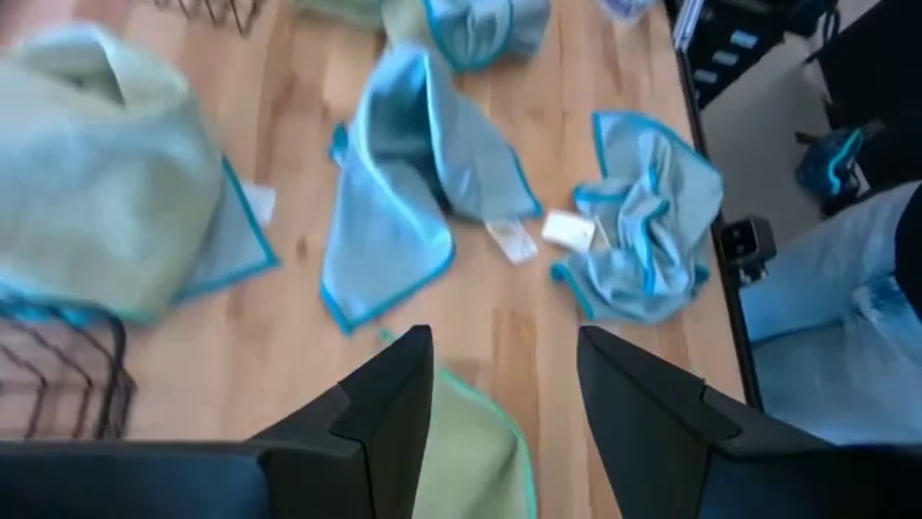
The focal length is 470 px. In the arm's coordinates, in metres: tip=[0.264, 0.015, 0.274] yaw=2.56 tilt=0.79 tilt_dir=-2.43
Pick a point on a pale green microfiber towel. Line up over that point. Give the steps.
Pale green microfiber towel: pixel (110, 152)
Going straight down, the gripper lands at: (379, 429)
Offset right in the picture ~ -0.198 m
Offset up in the picture ~ 0.163 m
Picture right, in the arm's axes = (cos(yaw), sin(yaw)) = (cos(2.56), sin(2.56)) = (-0.836, 0.549)
Picture up, in the arm's axes = (-sin(yaw), cos(yaw)) = (-0.549, -0.836)
Move = offset right * picture right + offset up * picture up = -0.198 * (-0.836, 0.549) + 0.163 * (-0.549, -0.836) = (0.076, -0.245) m
New position = tip + move = (0.264, 0.015) + (0.076, -0.245) = (0.340, -0.230) m
Distance to move = sqrt(0.076**2 + (-0.245)**2) = 0.257 m
Lined up before moving (within 0.02 m)? 0.257 >= 0.02, so no
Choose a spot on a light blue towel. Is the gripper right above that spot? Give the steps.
Light blue towel: pixel (654, 199)
Going straight down, the gripper lands at: (379, 429)
Offset right in the picture ~ 0.256 m
Offset up in the picture ~ 0.224 m
Picture right, in the arm's axes = (cos(yaw), sin(yaw)) = (cos(2.56), sin(2.56)) = (-0.836, 0.549)
Picture up, in the arm's axes = (-sin(yaw), cos(yaw)) = (-0.549, -0.836)
Move = offset right * picture right + offset up * picture up = 0.256 * (-0.836, 0.549) + 0.224 * (-0.549, -0.836) = (-0.337, -0.047) m
New position = tip + move = (0.264, 0.015) + (-0.337, -0.047) = (-0.073, -0.032) m
Distance to move = sqrt((-0.337)**2 + (-0.047)**2) = 0.340 m
Lined up (within 0.02 m)? 0.340 >= 0.02, so no
